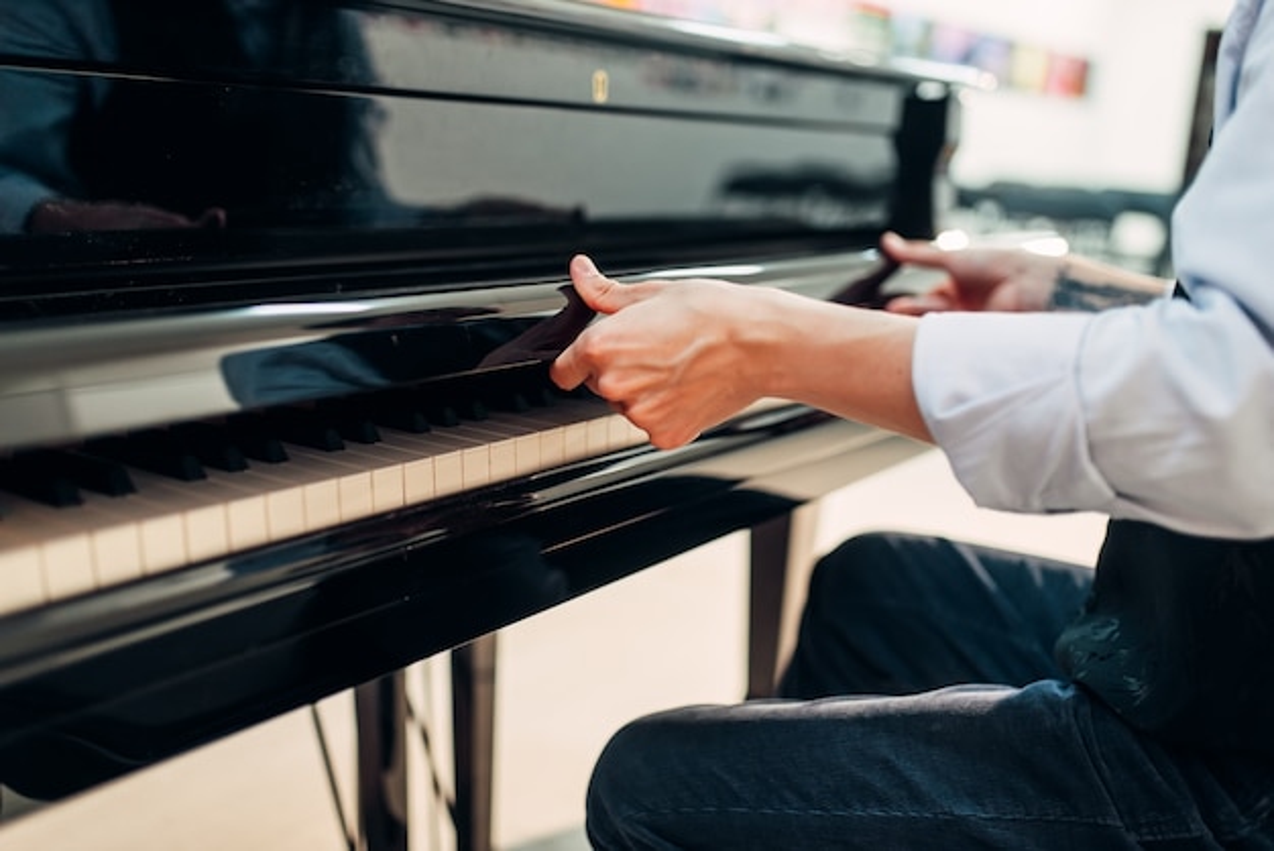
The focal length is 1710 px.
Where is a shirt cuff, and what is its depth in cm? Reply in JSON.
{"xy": [1010, 408], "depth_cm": 82.2}
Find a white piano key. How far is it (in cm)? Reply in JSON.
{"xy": [342, 481], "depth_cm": 85.7}
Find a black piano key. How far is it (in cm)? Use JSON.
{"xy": [151, 455], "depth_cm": 83.1}
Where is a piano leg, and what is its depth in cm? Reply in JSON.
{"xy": [774, 593], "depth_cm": 149.4}
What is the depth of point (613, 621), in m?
2.035
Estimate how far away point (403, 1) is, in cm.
105.2
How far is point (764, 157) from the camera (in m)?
1.432
